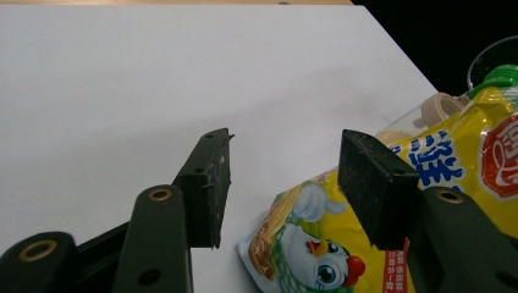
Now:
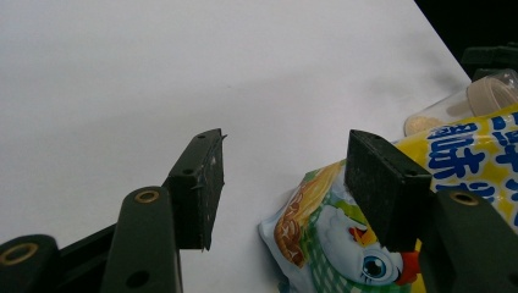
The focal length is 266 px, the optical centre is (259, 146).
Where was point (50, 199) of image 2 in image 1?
hidden
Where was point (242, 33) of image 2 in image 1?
[215, 72]
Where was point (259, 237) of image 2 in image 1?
[237, 256]
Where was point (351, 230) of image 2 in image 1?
[308, 243]
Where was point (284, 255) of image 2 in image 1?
[257, 271]
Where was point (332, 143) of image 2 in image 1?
[304, 164]
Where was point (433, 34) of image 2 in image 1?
[397, 52]
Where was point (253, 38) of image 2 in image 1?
[226, 75]
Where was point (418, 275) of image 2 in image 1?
[359, 277]
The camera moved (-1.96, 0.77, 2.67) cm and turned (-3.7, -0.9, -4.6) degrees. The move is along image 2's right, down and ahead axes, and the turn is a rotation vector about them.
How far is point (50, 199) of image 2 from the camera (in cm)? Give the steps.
Match in image 1: hidden, so can't triangulate
Estimated depth ≈ 14.2 cm
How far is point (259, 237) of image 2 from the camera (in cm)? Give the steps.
Match in image 1: (237, 256)
Lens distortion: small
With the camera's turn undone = (237, 256) rotated by (3.7, 0.9, 4.6) degrees = (234, 234)
Parallax in x = 234 - 259 = -25 px
Pixels from centre = 234 - 259 = -25 px
Depth = (focal length * move right - pixels from centre * move ahead) / parallax = (266 * (-1.96) - (-25) * 2.67) / (-25) = (-521.36 - (-66.75)) / (-25) = -454.61 / (-25) = 18.2 cm
